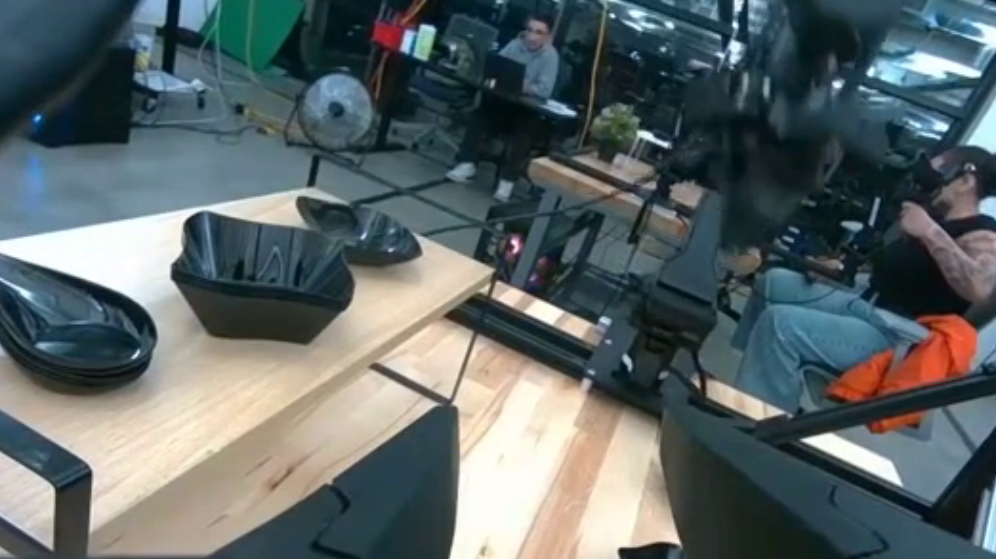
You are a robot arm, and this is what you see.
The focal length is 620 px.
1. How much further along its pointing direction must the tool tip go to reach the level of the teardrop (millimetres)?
152 mm
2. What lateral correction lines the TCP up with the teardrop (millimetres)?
206 mm left
